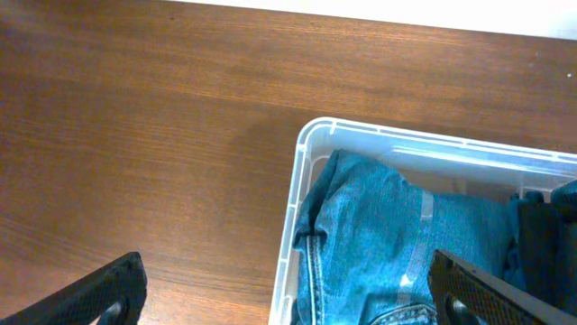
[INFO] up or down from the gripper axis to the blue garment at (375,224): down
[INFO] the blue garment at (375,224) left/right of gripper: right
